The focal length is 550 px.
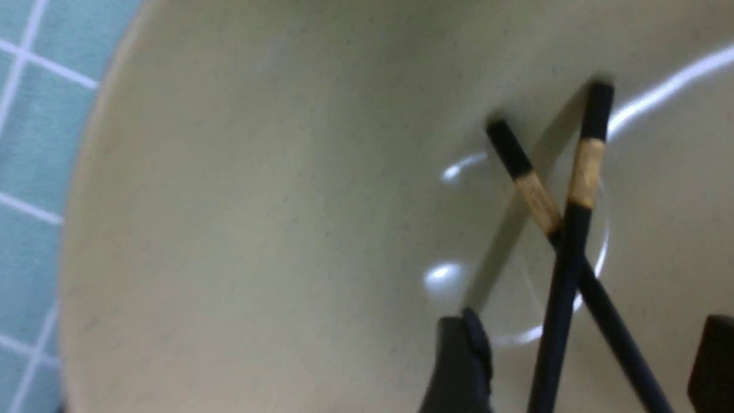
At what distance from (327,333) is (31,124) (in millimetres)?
124

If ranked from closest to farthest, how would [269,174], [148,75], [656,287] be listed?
[148,75] → [269,174] → [656,287]

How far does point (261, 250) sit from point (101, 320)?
0.043 m

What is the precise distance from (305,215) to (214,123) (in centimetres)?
3.9

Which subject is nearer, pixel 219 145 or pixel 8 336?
pixel 219 145

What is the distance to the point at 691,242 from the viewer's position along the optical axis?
0.581ft

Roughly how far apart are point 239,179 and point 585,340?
0.426 ft

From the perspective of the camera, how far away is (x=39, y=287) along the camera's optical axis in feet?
0.655

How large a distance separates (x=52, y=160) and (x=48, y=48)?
0.123 ft

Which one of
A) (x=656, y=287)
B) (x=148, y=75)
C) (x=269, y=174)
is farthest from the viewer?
(x=656, y=287)

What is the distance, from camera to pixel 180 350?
142mm

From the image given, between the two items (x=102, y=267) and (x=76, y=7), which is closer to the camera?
(x=102, y=267)

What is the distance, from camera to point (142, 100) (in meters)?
0.124

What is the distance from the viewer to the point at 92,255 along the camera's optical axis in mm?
126

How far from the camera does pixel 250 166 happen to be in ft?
0.489

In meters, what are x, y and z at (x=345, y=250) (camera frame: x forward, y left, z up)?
(0.172, 0.007, -0.014)

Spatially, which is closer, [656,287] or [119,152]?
[119,152]

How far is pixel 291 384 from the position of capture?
161mm

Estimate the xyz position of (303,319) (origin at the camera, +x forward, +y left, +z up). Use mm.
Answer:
(164, 19, -34)

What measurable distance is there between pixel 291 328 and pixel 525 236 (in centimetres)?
8.8

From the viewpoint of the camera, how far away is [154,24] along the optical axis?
11.9cm

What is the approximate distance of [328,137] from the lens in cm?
16.0

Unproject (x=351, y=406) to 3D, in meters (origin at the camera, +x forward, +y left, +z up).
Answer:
(0.170, 0.005, -0.062)
